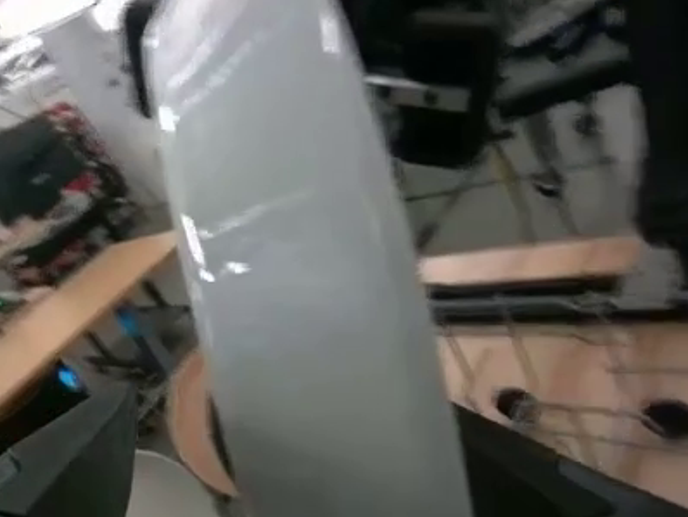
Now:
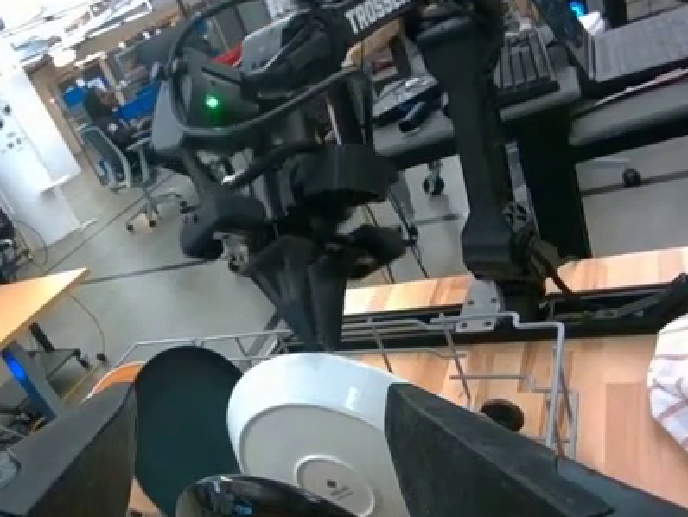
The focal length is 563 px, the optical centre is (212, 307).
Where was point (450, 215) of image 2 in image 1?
[606, 158]
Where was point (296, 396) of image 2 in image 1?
hidden
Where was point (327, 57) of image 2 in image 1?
out of view
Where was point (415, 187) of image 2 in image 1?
[563, 127]
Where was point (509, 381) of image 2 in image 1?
[685, 377]
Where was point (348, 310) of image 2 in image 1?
[468, 280]
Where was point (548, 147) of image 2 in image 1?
out of view
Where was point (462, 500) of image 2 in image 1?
on the gripper
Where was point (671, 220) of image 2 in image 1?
out of view
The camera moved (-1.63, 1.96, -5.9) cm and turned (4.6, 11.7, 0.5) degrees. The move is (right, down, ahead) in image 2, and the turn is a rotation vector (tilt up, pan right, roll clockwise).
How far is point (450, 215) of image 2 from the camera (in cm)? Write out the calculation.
Same point in image 1: (606, 158)
Lens distortion: small
Corrected for the turn = (606, 158) rotated by (-4.6, -11.7, -0.5) degrees = (449, 216)
Shift in x = 449 - 450 = -1 px, too small to triangulate
Depth by eye ≈ 305.7 cm
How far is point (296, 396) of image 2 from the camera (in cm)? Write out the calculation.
Same point in image 1: hidden, so can't triangulate
Depth by eye ≈ 41.6 cm
